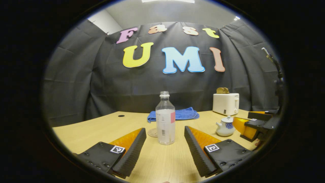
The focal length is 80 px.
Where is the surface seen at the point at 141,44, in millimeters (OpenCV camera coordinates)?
(-237, -627, 747)

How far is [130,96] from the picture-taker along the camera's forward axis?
29.26 inches

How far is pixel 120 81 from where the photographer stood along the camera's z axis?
29.46 inches

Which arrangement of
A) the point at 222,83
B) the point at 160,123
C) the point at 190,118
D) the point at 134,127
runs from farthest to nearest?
the point at 222,83 > the point at 190,118 > the point at 134,127 > the point at 160,123

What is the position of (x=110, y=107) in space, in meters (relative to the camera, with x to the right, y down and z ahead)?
(-0.606, 0.197, 0.790)

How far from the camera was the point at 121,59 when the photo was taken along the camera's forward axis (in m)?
0.76

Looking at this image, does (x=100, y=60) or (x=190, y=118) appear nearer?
(x=190, y=118)

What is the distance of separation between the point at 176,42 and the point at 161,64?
13.83 inches

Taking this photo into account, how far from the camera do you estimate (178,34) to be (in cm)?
70.3

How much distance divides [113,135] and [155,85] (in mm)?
556

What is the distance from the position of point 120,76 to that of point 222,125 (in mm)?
909

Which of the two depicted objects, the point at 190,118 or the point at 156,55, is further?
the point at 156,55

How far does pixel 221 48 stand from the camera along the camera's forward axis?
66.4 cm

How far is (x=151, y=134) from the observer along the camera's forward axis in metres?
0.33

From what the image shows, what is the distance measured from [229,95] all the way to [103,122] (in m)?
0.92

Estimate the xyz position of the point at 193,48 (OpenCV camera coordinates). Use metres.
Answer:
(0.317, -0.516, 0.680)

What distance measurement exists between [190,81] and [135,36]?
3.190 ft

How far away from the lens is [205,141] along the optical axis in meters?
0.08

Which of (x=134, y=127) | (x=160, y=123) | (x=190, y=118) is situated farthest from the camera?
(x=190, y=118)

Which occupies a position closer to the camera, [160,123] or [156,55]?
[160,123]

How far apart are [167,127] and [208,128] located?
0.25m

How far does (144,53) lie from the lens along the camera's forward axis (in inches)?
28.86

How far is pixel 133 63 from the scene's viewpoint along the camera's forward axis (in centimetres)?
74.0
